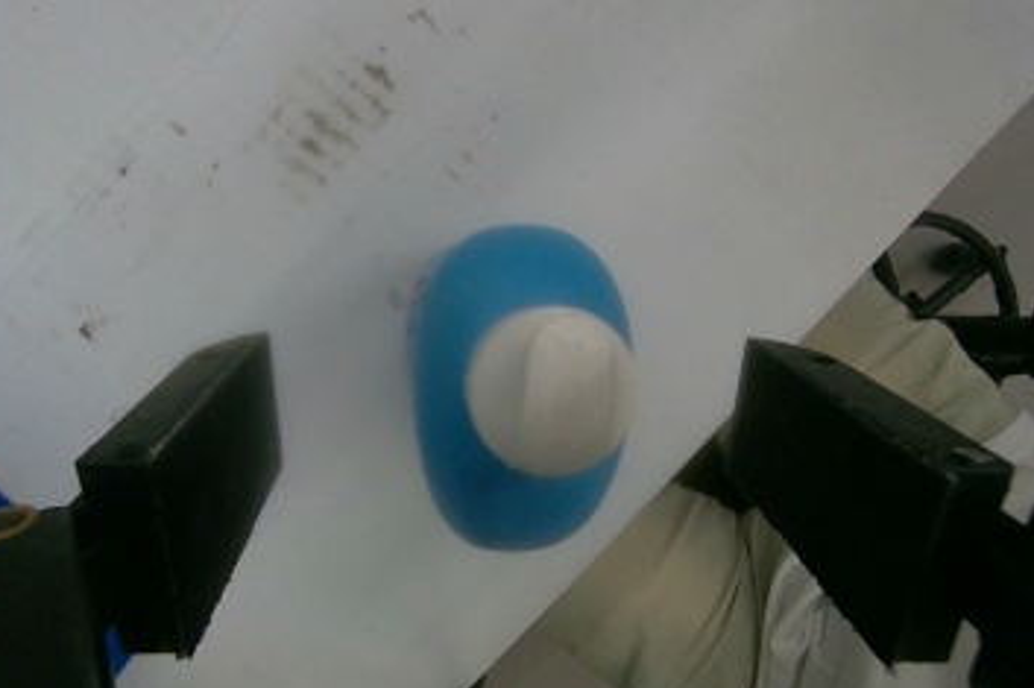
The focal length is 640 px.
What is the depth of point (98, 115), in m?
0.285
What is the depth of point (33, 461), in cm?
29.7
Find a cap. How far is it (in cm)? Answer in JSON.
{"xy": [549, 387], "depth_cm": 11.0}
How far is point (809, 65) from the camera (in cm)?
30.6
